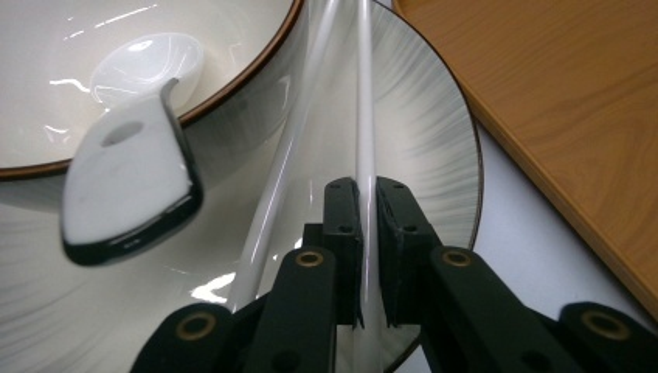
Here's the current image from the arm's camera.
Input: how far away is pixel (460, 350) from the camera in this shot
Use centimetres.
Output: 6 cm
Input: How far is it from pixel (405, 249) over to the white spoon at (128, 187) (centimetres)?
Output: 5 cm
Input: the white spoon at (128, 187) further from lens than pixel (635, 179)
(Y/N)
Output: N
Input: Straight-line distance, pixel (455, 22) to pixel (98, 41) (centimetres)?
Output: 16 cm
